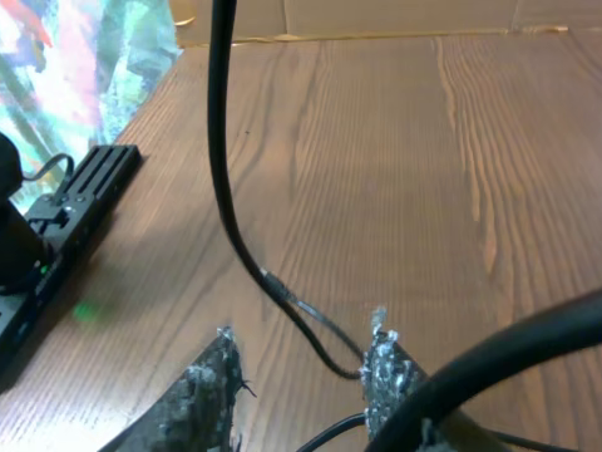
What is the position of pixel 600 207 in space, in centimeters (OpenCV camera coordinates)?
(28.4, -1.7, 38.9)

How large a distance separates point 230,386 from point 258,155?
1.397 ft

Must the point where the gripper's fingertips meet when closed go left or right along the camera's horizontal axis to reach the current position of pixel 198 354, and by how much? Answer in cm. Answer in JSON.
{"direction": "left", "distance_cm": 7.9}

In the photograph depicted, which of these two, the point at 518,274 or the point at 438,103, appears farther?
the point at 438,103

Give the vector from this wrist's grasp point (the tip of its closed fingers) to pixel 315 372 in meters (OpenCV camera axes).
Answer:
(0.012, 0.073, 0.206)

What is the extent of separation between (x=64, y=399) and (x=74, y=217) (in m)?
0.179

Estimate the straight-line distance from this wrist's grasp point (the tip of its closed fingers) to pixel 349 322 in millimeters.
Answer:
239

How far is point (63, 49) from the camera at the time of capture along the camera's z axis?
821 mm

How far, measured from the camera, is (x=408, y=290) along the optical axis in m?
0.343

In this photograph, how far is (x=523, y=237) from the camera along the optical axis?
37.1 centimetres

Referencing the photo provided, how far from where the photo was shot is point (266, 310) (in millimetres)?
342

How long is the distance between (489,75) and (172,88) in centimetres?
48.6

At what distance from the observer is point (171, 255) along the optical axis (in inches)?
15.60

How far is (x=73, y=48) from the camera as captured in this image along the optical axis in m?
0.816

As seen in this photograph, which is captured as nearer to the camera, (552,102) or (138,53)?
(552,102)

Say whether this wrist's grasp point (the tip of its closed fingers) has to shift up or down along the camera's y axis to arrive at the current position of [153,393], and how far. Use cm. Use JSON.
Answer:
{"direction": "down", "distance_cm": 9.0}

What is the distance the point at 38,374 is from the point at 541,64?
0.720 metres

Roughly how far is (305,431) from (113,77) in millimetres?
837

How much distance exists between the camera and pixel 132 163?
1.637ft

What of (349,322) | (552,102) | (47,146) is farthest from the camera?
(47,146)

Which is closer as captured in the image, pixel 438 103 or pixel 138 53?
pixel 438 103

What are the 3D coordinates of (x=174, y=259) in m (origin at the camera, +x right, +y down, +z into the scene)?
(-0.122, 0.032, 0.392)

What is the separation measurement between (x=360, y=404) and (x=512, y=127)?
385 mm

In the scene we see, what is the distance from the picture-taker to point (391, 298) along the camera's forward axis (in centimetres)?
33.8

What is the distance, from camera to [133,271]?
1.267 ft

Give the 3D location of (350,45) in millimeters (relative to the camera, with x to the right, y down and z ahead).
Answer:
(85, -311, 702)

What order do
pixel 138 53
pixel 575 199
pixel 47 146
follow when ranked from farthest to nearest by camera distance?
pixel 47 146 > pixel 138 53 > pixel 575 199
